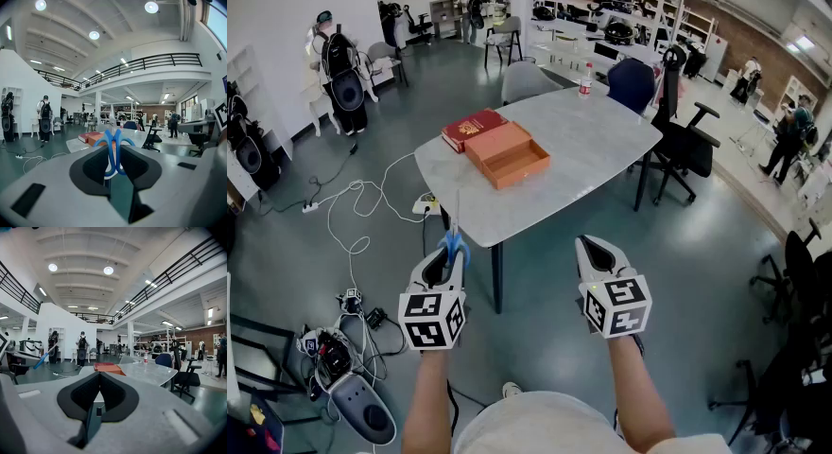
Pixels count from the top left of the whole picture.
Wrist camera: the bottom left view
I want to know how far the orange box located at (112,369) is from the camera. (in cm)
67.3 centimetres
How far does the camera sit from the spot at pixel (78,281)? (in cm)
398.8 centimetres
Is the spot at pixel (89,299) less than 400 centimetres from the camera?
no
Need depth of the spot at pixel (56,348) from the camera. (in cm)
240.7 centimetres
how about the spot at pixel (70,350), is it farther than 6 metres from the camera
no
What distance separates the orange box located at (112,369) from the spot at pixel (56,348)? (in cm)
312.4 centimetres
